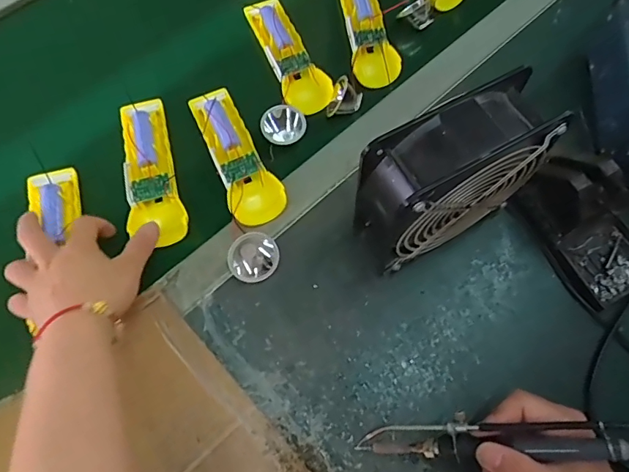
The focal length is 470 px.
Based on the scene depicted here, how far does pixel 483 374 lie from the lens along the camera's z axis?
1.249 feet

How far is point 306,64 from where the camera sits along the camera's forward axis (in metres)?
0.480

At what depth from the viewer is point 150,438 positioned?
0.369m

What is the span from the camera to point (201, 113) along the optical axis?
1.538 feet

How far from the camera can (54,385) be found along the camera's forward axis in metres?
0.291

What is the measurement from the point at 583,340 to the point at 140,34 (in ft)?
2.149

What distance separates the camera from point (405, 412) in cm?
37.3

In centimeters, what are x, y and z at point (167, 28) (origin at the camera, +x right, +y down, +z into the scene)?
(-20.7, -29.3, 67.9)

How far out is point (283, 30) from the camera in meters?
0.489

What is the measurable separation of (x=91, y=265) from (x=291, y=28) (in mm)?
314

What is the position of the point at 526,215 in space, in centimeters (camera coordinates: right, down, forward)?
(19.6, -1.9, 42.1)

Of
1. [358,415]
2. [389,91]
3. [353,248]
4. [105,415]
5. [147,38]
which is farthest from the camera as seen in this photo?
[147,38]

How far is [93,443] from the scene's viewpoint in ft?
0.894

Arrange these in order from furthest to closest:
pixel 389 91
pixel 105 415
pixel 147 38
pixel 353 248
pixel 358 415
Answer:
pixel 147 38 → pixel 389 91 → pixel 353 248 → pixel 358 415 → pixel 105 415

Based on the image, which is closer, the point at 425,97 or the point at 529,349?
the point at 529,349

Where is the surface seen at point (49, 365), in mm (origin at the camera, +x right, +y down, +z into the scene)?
(-163, 80, 301)

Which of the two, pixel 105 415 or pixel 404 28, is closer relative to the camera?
pixel 105 415

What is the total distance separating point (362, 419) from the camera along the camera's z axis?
0.374 metres

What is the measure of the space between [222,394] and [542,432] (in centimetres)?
23.8

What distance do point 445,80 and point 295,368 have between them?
307 mm

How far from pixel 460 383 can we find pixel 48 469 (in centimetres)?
28.7

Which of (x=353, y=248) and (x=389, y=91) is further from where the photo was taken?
(x=389, y=91)

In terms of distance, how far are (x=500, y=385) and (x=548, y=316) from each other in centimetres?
7.6
